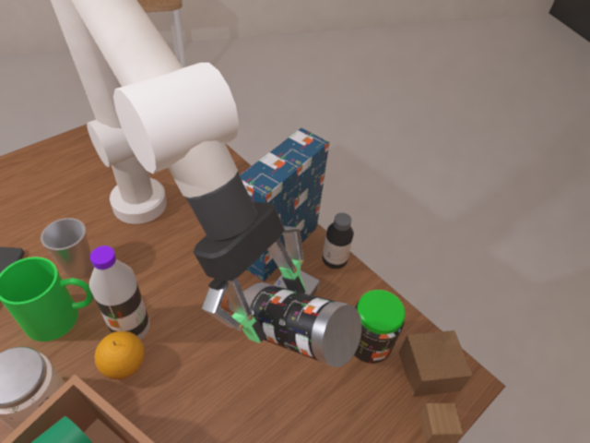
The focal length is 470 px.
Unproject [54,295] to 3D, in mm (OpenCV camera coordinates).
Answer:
(-351, 108, 681)

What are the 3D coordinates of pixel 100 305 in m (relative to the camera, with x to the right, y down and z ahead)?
(-0.277, 0.120, 0.662)

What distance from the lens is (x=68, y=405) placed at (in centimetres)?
58.0

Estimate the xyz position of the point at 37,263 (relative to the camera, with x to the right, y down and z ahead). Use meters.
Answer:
(-0.392, 0.064, 0.708)

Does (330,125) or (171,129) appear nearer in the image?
(171,129)

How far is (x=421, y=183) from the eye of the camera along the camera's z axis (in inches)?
78.51

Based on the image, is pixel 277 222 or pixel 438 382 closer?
pixel 277 222

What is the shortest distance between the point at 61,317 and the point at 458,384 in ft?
1.997

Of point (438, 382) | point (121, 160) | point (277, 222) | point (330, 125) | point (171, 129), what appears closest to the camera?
point (171, 129)

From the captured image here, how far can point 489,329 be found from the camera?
153.7cm

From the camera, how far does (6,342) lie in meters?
0.724

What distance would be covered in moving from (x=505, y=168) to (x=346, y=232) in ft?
5.184

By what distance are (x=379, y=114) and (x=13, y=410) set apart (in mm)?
2044

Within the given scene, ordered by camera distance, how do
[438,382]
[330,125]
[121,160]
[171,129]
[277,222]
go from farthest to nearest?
[330,125] → [121,160] → [438,382] → [277,222] → [171,129]

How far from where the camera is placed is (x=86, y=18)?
481 mm

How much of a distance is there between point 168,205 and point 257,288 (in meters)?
0.446

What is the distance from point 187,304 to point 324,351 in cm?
38.4

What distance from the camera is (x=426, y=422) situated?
0.658 metres

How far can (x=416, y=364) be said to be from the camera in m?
0.682

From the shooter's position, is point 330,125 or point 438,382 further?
point 330,125

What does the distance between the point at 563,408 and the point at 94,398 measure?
4.456 ft

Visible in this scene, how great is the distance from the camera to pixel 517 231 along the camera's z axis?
6.039 ft

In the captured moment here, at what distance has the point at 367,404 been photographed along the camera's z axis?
0.694 m
